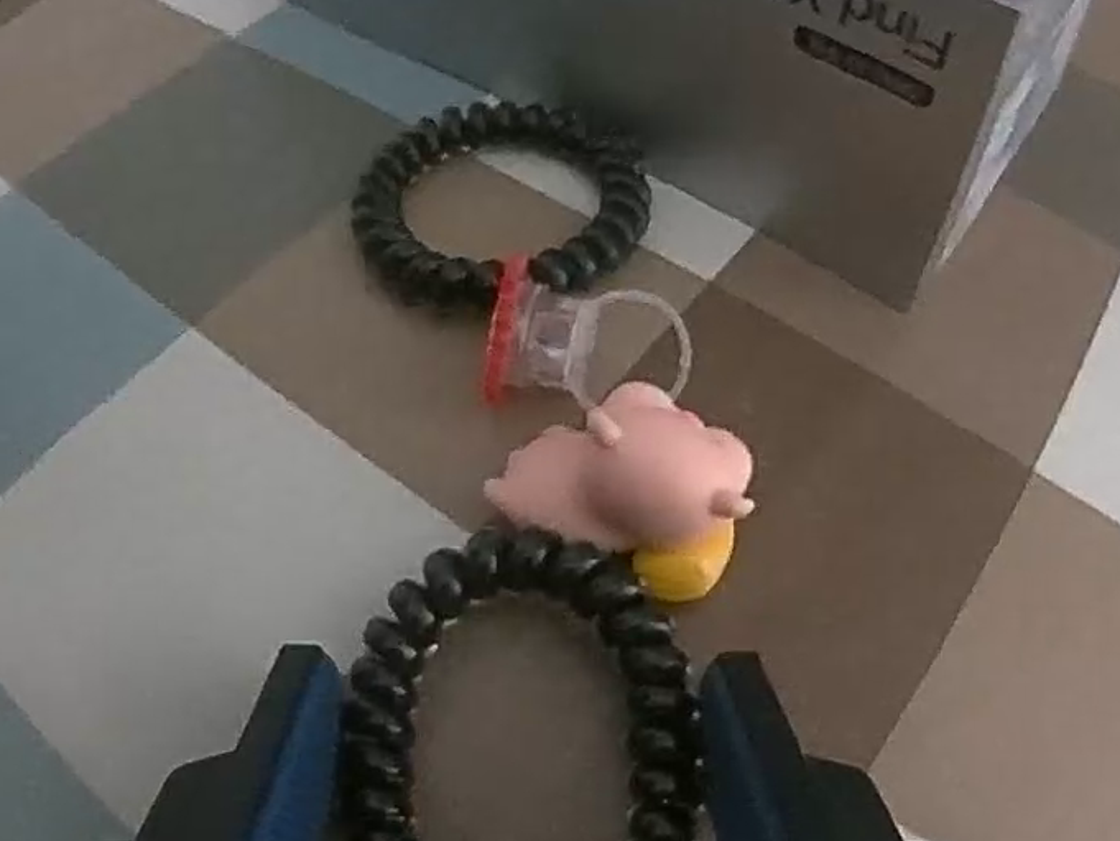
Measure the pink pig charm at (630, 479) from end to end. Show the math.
Actual span ≈ 2.7 cm
Endpoints: (542, 531), (720, 428)
Apparent span = √((720 - 542)² + (531 - 428)²) = 206 px
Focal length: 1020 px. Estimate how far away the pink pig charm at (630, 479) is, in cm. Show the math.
Depth = focal length × actual span / apparent span = 1020 × 2.7 / 206 = 13.4 cm
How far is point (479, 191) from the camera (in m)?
0.184
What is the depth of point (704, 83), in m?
0.162
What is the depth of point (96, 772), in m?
0.121
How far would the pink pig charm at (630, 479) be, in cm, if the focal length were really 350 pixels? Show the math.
Depth = focal length × actual span / apparent span = 350 × 2.7 / 206 = 4.6 cm
